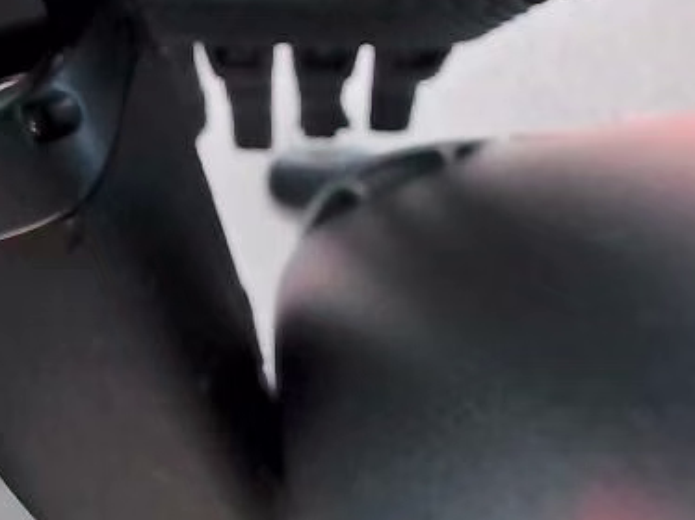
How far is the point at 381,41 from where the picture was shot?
69 millimetres

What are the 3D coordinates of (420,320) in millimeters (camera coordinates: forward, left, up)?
(67, -8, -7)

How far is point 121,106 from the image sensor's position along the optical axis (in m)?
0.056

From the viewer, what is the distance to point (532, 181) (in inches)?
2.54

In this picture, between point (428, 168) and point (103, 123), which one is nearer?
point (103, 123)

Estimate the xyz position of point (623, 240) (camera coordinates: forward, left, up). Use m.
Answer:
(0.060, -0.027, 0.002)

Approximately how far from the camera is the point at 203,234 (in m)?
0.069

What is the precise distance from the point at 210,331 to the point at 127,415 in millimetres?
15

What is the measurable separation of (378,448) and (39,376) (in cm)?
4.1

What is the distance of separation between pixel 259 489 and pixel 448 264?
4.8cm

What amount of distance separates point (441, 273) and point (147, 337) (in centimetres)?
3.5

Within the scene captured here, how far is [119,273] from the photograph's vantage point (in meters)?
0.060

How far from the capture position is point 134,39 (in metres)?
0.057

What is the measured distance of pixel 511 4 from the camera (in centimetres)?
6.6

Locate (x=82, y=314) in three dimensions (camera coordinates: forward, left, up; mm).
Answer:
(61, 30, -6)

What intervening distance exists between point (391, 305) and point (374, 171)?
0.087 ft

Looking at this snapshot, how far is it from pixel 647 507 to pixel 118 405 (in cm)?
5.7

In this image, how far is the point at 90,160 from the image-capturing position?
53 mm

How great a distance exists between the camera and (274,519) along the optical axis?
0.295 ft

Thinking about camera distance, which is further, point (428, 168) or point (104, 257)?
point (428, 168)
